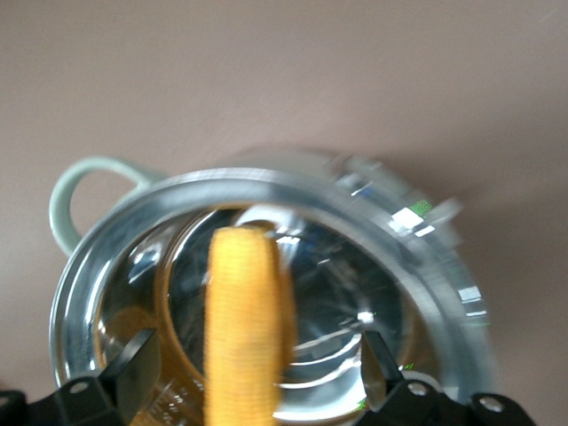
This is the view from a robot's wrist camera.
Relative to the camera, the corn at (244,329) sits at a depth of 0.169 metres.
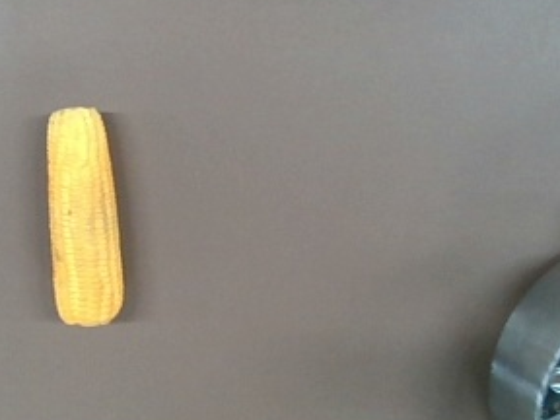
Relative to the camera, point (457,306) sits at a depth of 0.593 metres.
